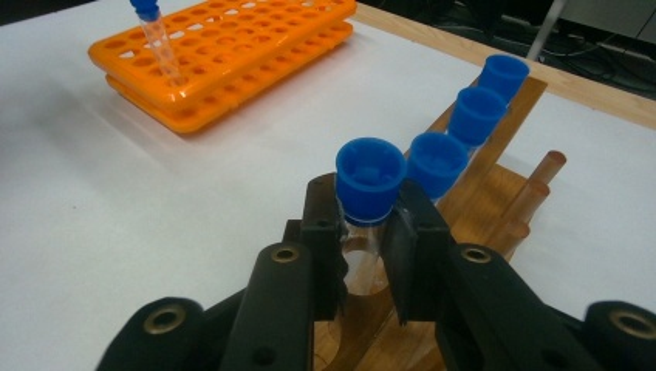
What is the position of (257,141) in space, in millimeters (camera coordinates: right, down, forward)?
(-58, -36, 282)

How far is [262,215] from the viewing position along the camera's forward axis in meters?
0.232

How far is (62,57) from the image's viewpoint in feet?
1.202

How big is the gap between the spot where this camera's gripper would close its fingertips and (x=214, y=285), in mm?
127

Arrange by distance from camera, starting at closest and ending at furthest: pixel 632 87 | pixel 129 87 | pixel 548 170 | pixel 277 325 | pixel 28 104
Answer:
pixel 277 325
pixel 548 170
pixel 129 87
pixel 28 104
pixel 632 87

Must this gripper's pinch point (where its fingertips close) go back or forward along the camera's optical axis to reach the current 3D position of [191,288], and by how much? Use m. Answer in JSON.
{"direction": "forward", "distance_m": 0.085}

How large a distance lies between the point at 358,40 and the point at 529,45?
173.4 centimetres

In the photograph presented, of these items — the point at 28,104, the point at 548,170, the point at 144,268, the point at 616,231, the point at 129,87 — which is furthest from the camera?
the point at 28,104

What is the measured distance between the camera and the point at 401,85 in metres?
0.340

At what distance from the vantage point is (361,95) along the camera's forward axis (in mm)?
329

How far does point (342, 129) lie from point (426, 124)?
7.5 centimetres

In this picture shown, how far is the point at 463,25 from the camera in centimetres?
182.7

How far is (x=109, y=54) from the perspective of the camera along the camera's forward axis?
0.277 meters

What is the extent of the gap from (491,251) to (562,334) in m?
0.024

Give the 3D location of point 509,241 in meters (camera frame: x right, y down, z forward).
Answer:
(0.078, 0.024, 0.143)

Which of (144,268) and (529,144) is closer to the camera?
(144,268)

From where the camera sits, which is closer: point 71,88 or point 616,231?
point 616,231

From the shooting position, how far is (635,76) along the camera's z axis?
1507mm

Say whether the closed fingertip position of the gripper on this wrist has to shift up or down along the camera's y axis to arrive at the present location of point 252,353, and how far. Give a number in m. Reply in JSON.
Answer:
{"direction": "down", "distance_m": 0.017}

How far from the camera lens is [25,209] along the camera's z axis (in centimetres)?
23.2

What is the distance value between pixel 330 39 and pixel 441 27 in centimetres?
171.6

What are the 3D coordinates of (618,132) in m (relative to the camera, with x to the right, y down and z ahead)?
(0.259, -0.047, 0.298)

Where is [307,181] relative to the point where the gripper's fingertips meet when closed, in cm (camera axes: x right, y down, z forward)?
(-2.4, -0.9, 14.1)

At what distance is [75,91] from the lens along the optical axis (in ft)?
1.066

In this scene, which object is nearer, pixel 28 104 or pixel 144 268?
pixel 144 268

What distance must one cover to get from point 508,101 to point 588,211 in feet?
0.545

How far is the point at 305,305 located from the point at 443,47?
45.7 centimetres
